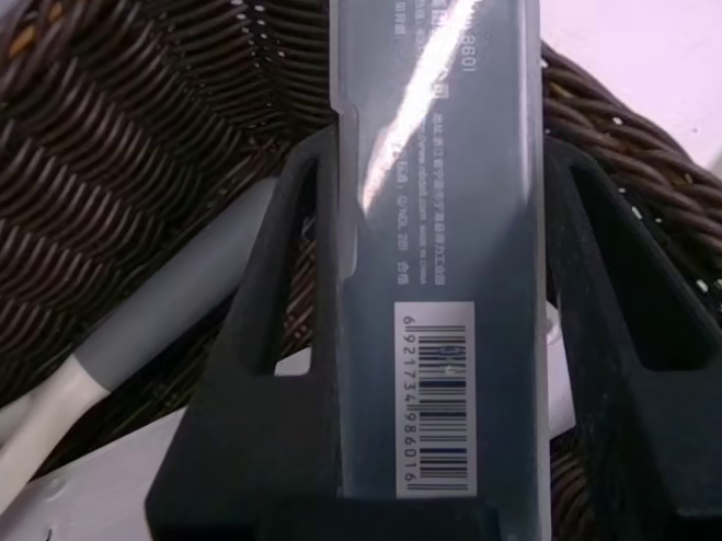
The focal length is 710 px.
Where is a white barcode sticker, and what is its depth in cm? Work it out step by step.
Location: (437, 459)
Edge pixels: (395, 400), (474, 399)
Size in the image = sqrt((474 - 395)^2 + (400 - 399)^2) = 79 px
Physical size: about 1.6 cm
Depth = focal length * physical size / size in the image = 710 * 1.6 / 79 = 14.4 cm
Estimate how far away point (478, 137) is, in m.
0.153
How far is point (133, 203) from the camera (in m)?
0.232
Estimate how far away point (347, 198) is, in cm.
15.3
